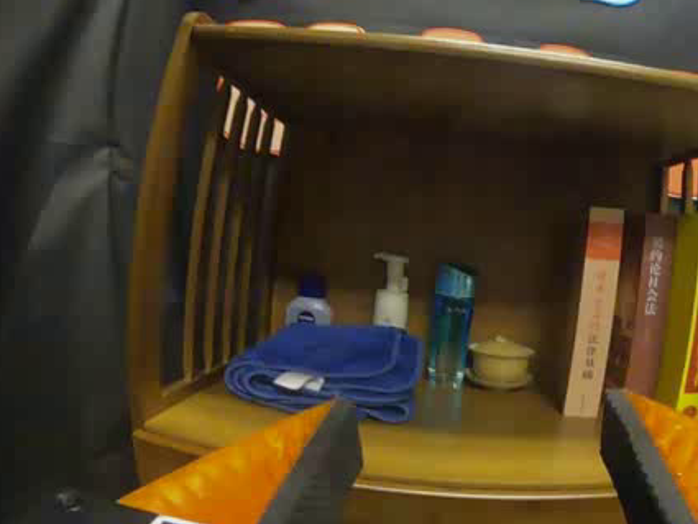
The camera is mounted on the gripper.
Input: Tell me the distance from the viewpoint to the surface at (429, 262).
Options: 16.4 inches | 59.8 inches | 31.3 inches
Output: 31.3 inches
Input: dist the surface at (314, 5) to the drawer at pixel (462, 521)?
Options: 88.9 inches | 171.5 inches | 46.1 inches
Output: 46.1 inches
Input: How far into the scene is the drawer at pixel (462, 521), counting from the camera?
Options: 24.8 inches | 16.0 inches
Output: 16.0 inches
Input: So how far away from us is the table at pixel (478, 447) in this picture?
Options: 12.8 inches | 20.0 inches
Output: 20.0 inches
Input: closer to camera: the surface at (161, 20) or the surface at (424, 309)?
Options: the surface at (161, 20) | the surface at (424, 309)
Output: the surface at (424, 309)
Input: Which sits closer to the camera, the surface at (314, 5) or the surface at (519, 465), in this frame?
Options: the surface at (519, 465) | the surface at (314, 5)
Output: the surface at (519, 465)
